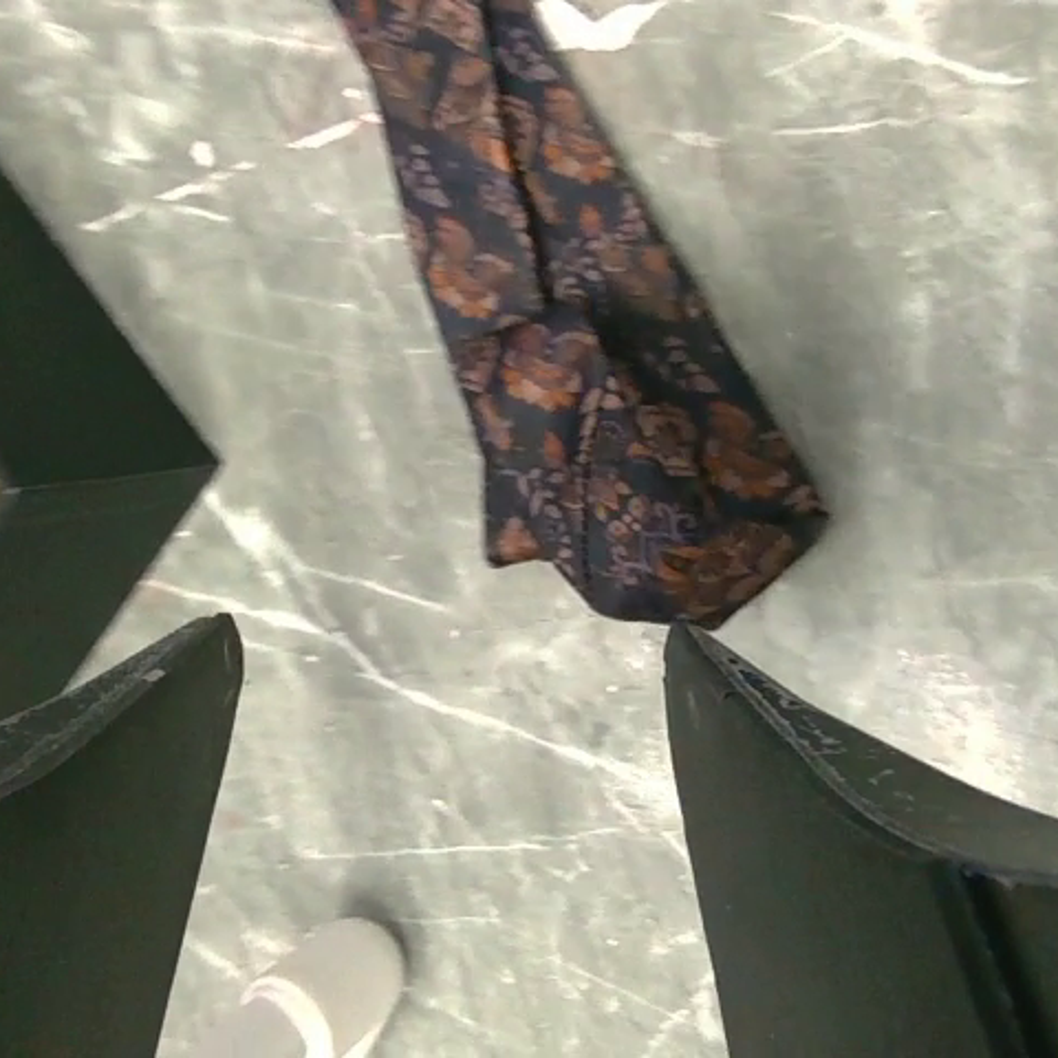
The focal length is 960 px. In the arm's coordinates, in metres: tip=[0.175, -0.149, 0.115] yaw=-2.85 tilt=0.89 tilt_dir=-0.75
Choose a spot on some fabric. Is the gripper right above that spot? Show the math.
Fabric: pixel (651, 490)
Where the gripper would land: (630, 577)
Gap right in the picture: about 0.004 m
Gap up in the picture: about 0.019 m
Picture right, in the arm's axes = (cos(yaw), sin(yaw)) = (cos(-2.85), sin(-2.85)) = (-0.958, -0.287)
Picture up, in the arm's axes = (-sin(yaw), cos(yaw)) = (0.287, -0.958)
Move = gap right * picture right + gap up * picture up = 0.004 * (-0.958, -0.287) + 0.019 * (0.287, -0.958) = (0.002, -0.019) m
New position = tip + move = (0.175, -0.149) + (0.002, -0.019) = (0.177, -0.168) m
Distance to move = sqrt(0.002^2 + (-0.019)^2) = 0.019 m
Lined up (within 0.02 m)? 0.019 < 0.02, so yes
